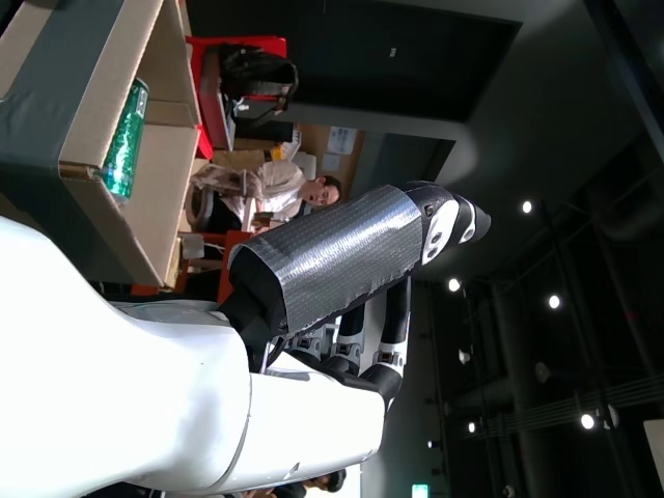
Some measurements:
**Question:** Find the distance between the surface at (x=467, y=156) and the camera.
**Answer:** 3.97 meters

**Question:** Does the camera see the surface at (x=187, y=121) from a shorter distance than the surface at (x=358, y=27)?
**Answer:** yep

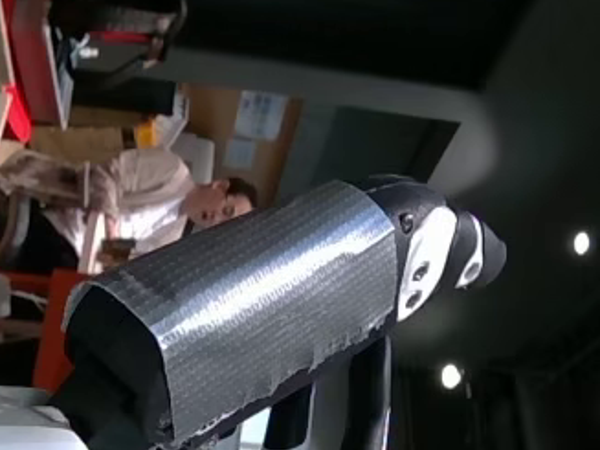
**Question:** Find the distance between the surface at (x=522, y=160) and the camera.
**Answer:** 4.19 meters

**Question:** Does the camera see the surface at (x=94, y=79) from a shorter distance than the surface at (x=454, y=149)?
**Answer:** yep

